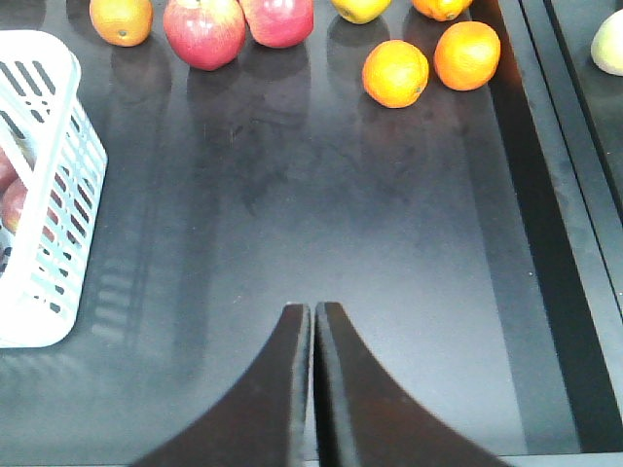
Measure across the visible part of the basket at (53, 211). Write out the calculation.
Physical span ≈ 27.6 cm
Edges: (53, 36), (53, 342)
Span in pixels = 342 − 36 = 306 px
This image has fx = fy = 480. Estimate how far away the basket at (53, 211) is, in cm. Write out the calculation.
Depth = focal length × physical span / span in pixels = 480 × 27.6 / 306 = 43.3 cm
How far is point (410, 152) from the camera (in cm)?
55.9
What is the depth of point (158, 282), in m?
0.485
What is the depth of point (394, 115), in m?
0.583
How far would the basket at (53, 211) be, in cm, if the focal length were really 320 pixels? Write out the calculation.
Depth = focal length × physical span / span in pixels = 320 × 27.6 / 306 = 28.9 cm
